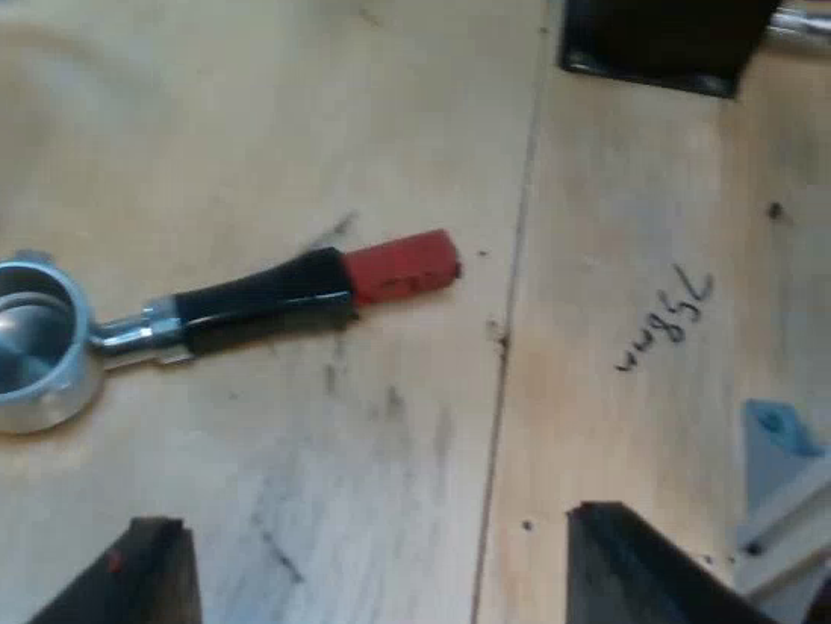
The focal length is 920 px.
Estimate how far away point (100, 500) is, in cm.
34.3
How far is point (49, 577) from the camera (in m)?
0.327
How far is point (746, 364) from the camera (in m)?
0.393
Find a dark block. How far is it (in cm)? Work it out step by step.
Position in the image: (656, 37)
Opposite edges: (559, 44), (759, 44)
Size in the image = 759 - 559 = 200 px
Actual size: about 9.5 cm
Distance from the camera = focal length * actual size / size in the image = 920 * 9.5 / 200 = 43.7 cm
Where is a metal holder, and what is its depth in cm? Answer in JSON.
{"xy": [8, 346], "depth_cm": 35.5}
